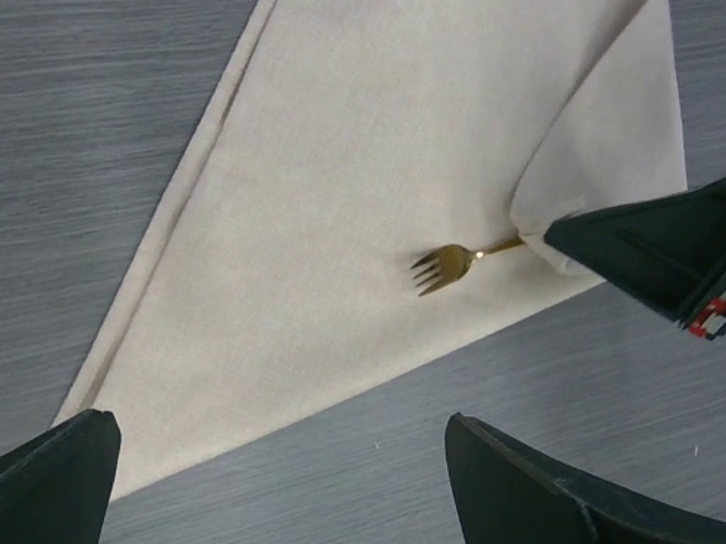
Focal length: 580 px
the cloth seen at <374, 132> left-right offset from the fingertips (m; count left as positive) = -0.055
claw tip to the fork seen at <449, 263> distance (m) = 0.257
the cloth seen at <374, 132> forward offset from fingertips along the approach axis (m) = 0.244
